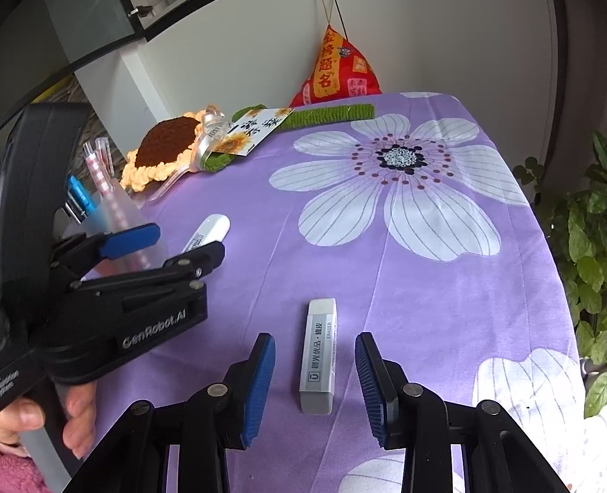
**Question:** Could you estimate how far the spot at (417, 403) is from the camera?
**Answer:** ~0.066 m

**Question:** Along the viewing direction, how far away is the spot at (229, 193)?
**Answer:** ~0.284 m

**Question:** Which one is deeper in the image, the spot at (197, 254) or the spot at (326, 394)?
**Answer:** the spot at (197, 254)

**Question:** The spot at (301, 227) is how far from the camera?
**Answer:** ~0.211 m

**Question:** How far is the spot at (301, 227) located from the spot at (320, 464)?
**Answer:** ~0.165 m

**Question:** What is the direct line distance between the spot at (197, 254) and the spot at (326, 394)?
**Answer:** ~0.107 m

